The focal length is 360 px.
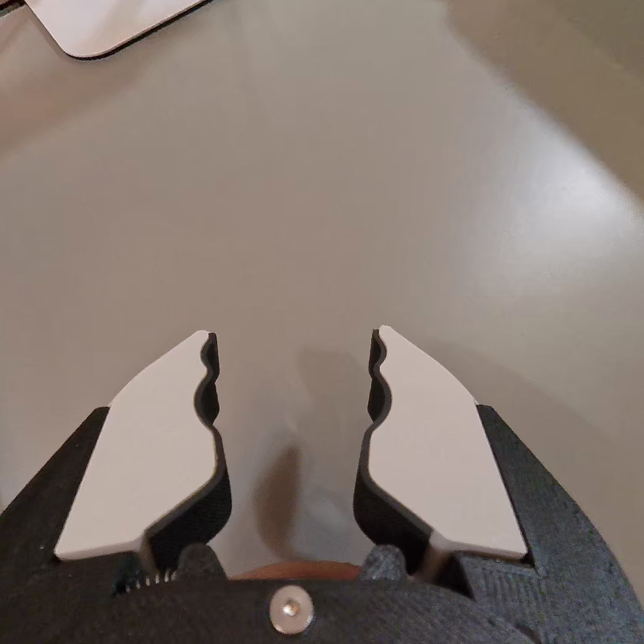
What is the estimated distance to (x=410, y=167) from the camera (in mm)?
235

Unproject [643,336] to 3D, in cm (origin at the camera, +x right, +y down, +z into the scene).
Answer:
(15.3, 0.9, 18.6)

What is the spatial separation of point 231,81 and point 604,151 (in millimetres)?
240

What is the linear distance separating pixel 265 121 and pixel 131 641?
10.82 inches

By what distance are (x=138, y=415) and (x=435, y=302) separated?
0.512 ft

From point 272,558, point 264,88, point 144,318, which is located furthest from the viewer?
point 264,88

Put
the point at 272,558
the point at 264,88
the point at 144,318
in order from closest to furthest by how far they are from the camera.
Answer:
the point at 272,558, the point at 144,318, the point at 264,88

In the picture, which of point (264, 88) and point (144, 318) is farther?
point (264, 88)

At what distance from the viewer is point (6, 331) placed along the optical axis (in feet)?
0.64

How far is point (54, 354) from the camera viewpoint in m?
0.19

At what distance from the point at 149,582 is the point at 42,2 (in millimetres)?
445

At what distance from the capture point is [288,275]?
205mm

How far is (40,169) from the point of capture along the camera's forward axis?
245mm

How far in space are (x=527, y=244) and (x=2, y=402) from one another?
29.2cm

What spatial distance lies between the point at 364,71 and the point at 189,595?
0.31m

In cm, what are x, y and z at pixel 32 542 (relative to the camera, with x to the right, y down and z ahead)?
(-4.9, 3.7, 5.4)

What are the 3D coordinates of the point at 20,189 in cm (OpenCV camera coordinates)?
(-19.9, -8.5, 23.8)

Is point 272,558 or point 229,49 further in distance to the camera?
point 229,49

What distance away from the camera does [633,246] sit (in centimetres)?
20.7

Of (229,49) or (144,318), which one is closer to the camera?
(144,318)

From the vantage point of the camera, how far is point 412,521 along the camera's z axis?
63 mm

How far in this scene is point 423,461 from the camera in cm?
7.5

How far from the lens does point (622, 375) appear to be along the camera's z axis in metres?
0.18
